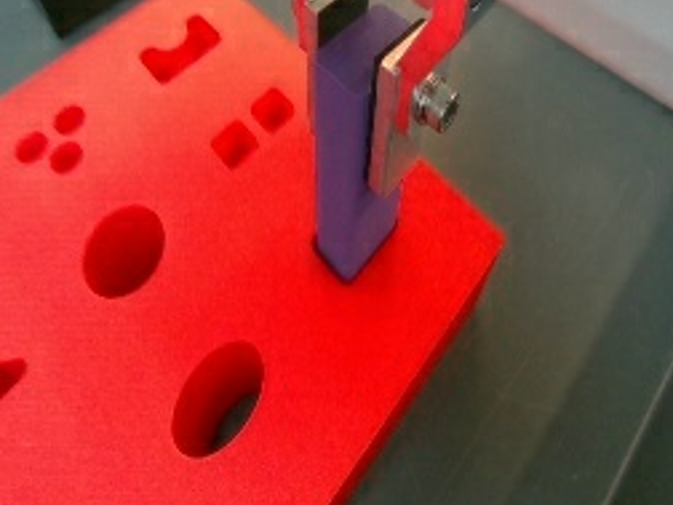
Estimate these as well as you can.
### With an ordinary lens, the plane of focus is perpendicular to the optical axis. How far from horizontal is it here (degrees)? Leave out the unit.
30

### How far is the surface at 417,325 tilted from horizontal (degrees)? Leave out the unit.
1

